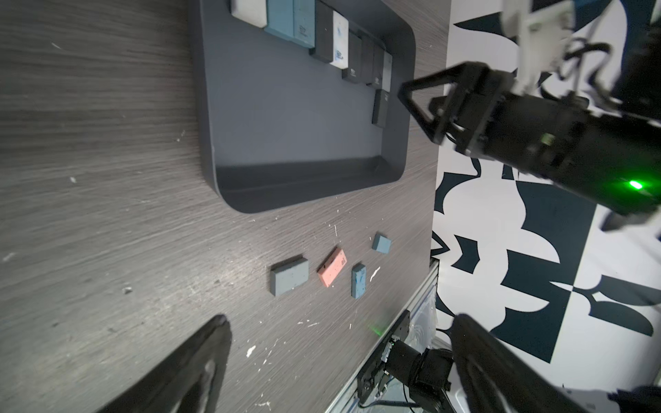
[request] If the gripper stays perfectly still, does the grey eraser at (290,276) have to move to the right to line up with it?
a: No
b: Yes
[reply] b
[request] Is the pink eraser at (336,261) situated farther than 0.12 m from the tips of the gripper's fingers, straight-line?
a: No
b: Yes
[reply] b
